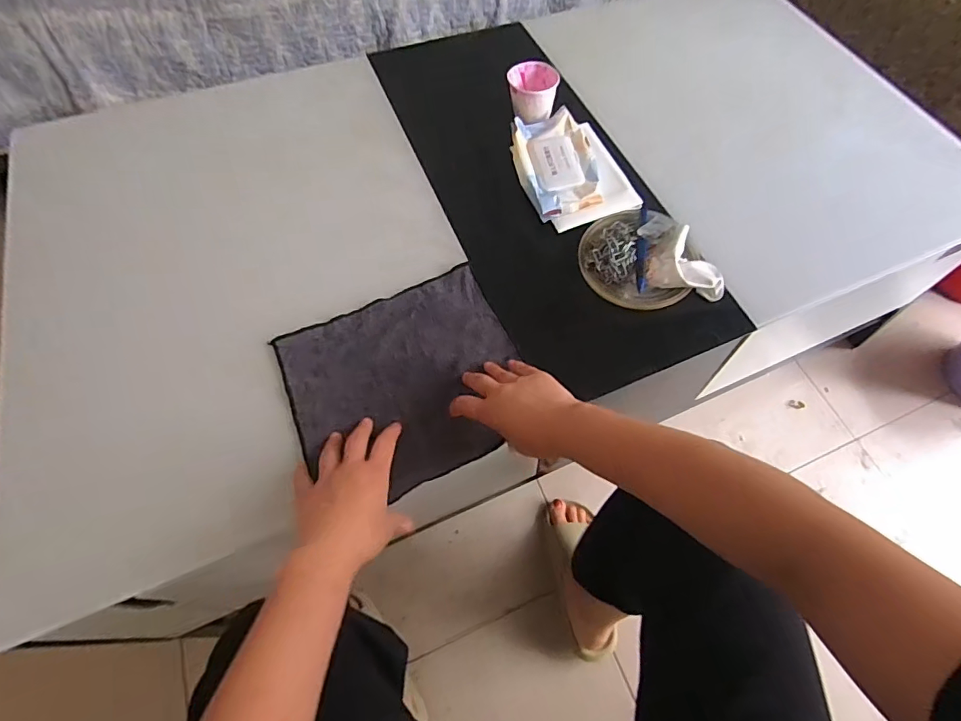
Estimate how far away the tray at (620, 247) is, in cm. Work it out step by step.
Endpoints: (602, 217), (659, 311)
Real span ≈ 13.5 cm
Span in the image = √((659 - 602)² + (311 - 217)²) = 110 px
Focal length ≈ 500 px
Distance = focal length · real span / span in the image = 500 · 13.5 / 110 = 61.4 cm
